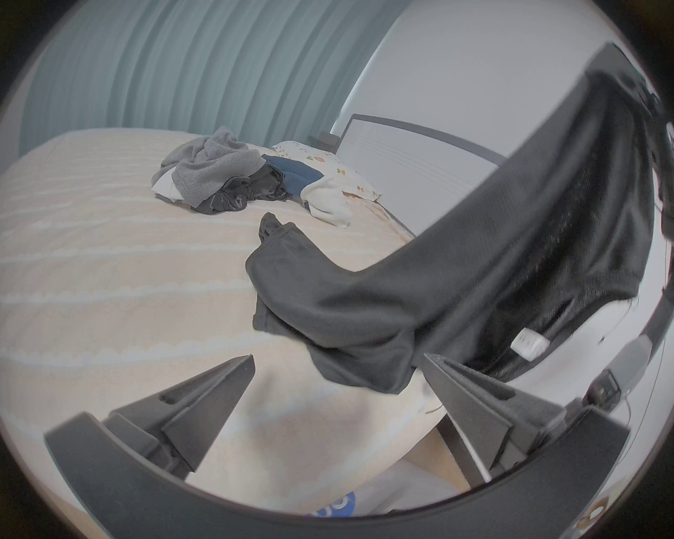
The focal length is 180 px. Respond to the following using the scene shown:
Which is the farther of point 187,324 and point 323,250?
point 323,250

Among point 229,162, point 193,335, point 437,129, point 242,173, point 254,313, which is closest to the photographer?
point 193,335

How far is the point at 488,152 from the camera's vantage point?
1.431 ft

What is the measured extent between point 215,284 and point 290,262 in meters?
0.108

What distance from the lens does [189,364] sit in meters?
0.125

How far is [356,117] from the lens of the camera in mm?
1030

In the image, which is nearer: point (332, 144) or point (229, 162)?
point (229, 162)

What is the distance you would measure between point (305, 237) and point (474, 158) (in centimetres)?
64.9

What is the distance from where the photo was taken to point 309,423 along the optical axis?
13.3 centimetres

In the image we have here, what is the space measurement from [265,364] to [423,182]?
2.613 ft

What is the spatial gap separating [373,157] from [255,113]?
990 millimetres

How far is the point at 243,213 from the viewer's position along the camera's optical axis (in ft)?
1.133

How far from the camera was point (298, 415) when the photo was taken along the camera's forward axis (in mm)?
135

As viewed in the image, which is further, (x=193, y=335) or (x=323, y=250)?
(x=323, y=250)

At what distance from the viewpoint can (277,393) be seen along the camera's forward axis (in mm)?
144

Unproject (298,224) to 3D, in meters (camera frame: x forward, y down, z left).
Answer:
(0.411, -0.104, 0.085)

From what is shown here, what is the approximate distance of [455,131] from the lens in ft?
1.738

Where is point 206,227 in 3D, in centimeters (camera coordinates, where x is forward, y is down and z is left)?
(26.4, -7.0, 21.8)

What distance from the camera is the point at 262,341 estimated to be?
0.177m

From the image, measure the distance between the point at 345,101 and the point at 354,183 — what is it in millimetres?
1109

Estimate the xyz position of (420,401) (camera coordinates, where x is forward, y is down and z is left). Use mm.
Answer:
(187, 169, -108)

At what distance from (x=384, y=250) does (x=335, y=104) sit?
154.1 cm

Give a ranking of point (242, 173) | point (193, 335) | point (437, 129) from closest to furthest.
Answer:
point (193, 335), point (242, 173), point (437, 129)
